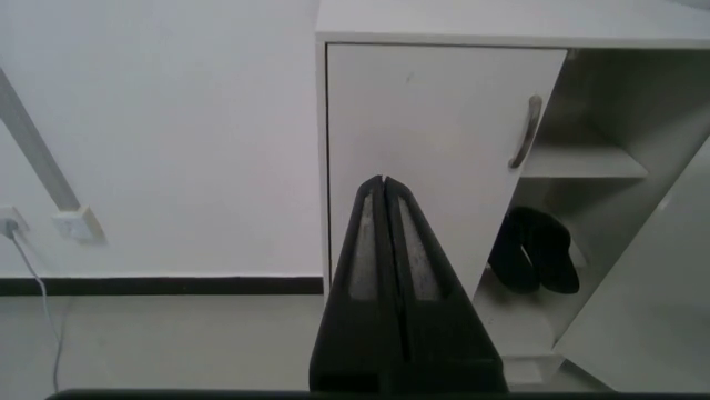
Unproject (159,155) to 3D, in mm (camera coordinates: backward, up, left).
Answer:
(-782, 106, 417)

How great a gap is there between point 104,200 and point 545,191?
104.5 cm

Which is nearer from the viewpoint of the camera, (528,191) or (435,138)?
(435,138)

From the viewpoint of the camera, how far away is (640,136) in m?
0.608

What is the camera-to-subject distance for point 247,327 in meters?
1.001

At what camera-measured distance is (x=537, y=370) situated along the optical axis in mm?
917

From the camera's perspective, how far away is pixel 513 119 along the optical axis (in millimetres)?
432

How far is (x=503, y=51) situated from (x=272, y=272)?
32.69 inches

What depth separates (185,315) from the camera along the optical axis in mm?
1022

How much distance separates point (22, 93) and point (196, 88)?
33.0 cm

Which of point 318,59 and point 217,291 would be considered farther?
point 217,291

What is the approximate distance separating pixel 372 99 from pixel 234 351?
82.0 cm

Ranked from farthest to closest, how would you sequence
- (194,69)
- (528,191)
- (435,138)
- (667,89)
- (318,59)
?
(528,191) → (194,69) → (667,89) → (435,138) → (318,59)

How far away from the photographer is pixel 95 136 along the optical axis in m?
0.750

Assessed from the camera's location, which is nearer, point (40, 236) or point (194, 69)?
point (194, 69)

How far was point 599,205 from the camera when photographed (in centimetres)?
69.9

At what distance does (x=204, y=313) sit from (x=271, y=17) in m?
0.796

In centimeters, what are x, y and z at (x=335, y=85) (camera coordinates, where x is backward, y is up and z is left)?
(-38.8, 12.7, 1.8)

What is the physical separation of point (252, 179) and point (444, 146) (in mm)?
509

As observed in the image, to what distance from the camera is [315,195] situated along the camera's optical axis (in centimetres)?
85.6

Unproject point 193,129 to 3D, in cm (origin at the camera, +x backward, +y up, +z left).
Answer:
(-74.7, 15.4, 32.7)

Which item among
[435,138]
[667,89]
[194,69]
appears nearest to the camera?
[435,138]

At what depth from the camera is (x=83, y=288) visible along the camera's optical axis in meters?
1.036
